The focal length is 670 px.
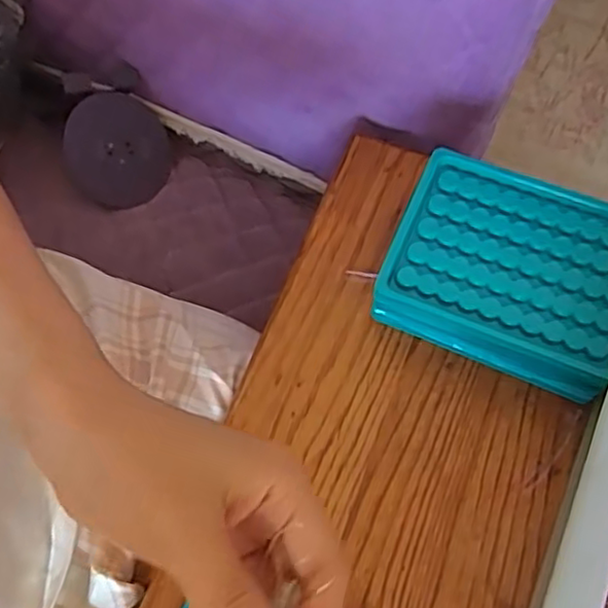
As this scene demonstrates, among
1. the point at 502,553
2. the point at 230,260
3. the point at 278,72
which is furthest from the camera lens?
the point at 230,260

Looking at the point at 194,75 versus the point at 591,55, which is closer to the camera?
the point at 194,75

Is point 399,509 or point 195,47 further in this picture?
point 195,47

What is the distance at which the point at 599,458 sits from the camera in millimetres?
239

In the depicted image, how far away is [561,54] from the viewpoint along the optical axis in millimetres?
1125

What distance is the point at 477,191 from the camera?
374 millimetres

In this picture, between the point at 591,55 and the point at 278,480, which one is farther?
the point at 591,55

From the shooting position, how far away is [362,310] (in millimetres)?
397

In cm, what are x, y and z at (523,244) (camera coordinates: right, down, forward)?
(11.7, -3.1, 36.1)

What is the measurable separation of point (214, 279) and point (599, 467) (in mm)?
331

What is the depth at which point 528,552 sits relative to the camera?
343 millimetres

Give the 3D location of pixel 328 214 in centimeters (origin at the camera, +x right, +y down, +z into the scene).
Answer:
(1.6, -5.4, 42.3)

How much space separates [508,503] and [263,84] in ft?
1.037

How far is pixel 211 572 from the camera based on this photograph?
188 mm

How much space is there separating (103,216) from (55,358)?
0.305 meters

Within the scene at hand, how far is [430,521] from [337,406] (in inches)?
3.14

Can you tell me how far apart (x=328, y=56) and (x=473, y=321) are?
0.198m

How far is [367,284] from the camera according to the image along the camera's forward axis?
0.407 metres

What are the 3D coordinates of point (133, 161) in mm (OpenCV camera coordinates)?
(-131, -109, 530)

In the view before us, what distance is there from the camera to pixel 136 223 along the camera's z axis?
0.520m

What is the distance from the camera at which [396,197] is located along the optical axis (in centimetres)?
43.1

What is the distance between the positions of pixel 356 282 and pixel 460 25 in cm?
15.2

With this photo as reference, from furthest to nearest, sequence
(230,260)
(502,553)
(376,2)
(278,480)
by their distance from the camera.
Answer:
(230,260)
(376,2)
(502,553)
(278,480)
